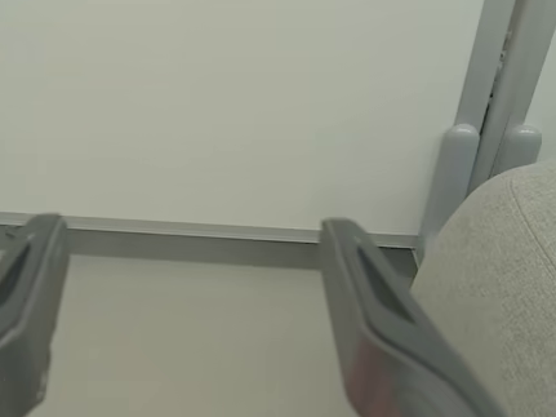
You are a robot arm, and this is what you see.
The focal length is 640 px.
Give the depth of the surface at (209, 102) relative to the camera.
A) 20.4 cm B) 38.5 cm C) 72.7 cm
C)
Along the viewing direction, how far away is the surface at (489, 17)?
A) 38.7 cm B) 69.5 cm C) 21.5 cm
B)
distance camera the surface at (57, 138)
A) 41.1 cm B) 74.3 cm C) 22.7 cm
B)
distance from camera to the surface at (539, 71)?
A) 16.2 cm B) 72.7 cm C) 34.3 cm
B)
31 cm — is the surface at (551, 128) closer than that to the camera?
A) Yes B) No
B)
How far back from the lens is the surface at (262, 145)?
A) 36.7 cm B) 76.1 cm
B)
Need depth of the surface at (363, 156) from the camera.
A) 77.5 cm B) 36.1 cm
A)
